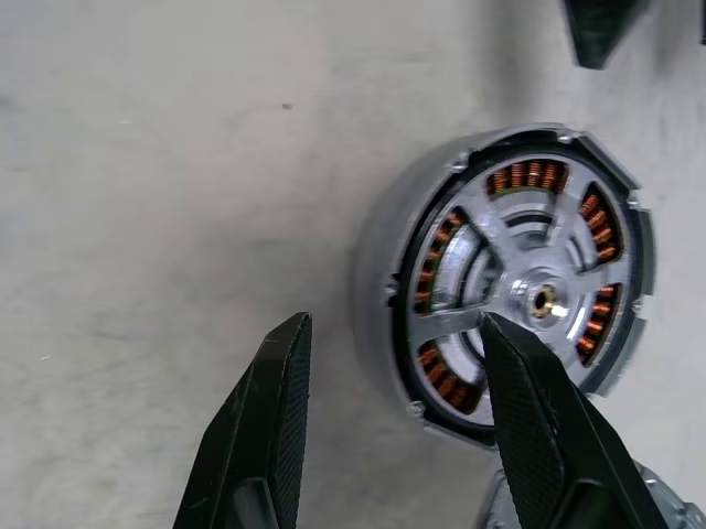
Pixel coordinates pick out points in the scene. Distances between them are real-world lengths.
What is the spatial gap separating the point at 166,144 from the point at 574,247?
11.6 cm

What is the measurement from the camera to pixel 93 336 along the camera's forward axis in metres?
0.110

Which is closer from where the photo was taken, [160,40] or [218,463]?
[218,463]

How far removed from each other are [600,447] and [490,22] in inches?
5.12

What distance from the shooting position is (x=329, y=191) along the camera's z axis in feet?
0.417

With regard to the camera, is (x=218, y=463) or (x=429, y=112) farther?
(x=429, y=112)

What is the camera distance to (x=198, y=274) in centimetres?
11.7

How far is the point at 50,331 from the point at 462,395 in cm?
11.0

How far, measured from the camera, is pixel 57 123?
10.1cm

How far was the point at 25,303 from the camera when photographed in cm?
10.3

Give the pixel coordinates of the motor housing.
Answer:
[506, 313]

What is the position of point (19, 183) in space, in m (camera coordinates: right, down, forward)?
(-0.077, -0.018, 0.099)

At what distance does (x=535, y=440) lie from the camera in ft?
0.230

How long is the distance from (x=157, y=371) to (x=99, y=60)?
0.079 m

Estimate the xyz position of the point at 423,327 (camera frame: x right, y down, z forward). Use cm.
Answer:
(1.9, 1.7, 11.3)

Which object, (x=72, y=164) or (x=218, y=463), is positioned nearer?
(x=218, y=463)

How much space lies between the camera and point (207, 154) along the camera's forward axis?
113 mm

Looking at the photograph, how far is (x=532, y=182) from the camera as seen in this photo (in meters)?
0.122
